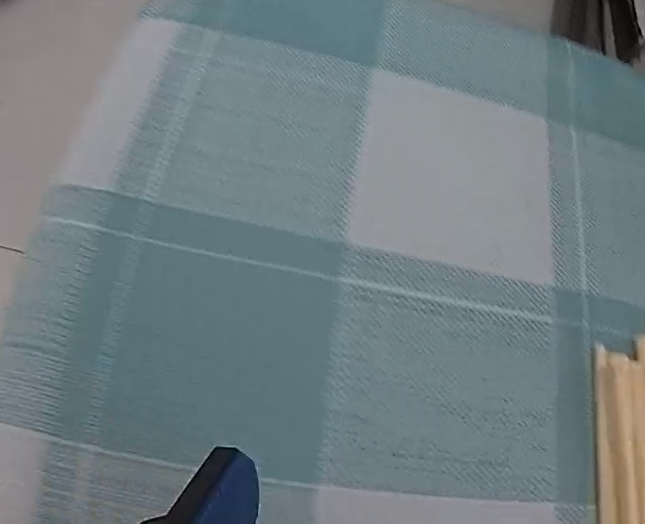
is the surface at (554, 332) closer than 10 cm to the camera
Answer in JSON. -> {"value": false}
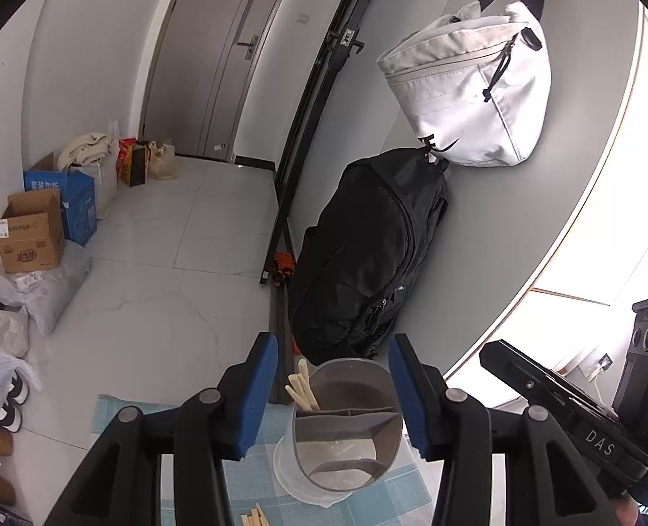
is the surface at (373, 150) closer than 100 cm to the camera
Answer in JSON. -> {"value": true}
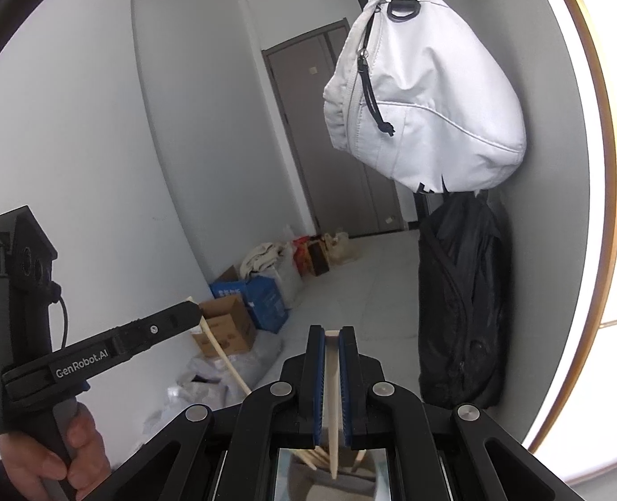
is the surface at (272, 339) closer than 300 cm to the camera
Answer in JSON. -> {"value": true}
